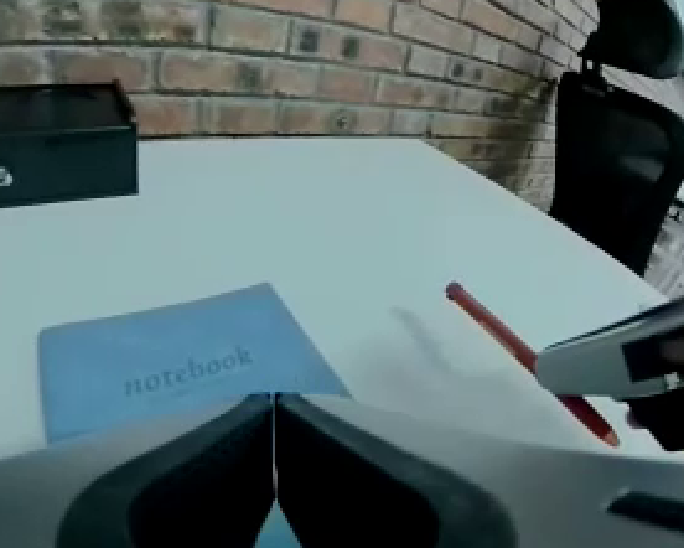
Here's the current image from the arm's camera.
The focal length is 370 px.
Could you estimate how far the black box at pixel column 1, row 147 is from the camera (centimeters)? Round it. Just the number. 21
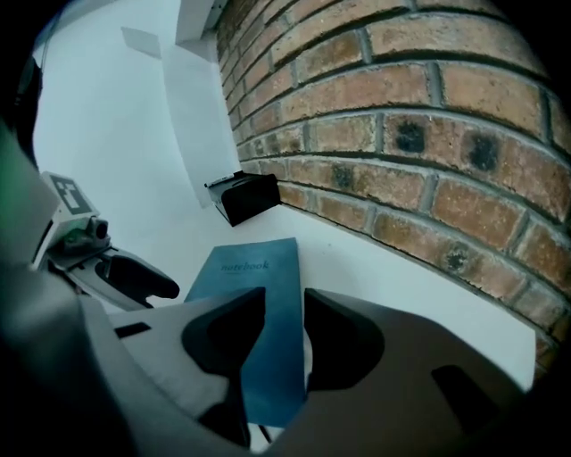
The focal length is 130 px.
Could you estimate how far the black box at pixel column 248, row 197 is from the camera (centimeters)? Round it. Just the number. 29
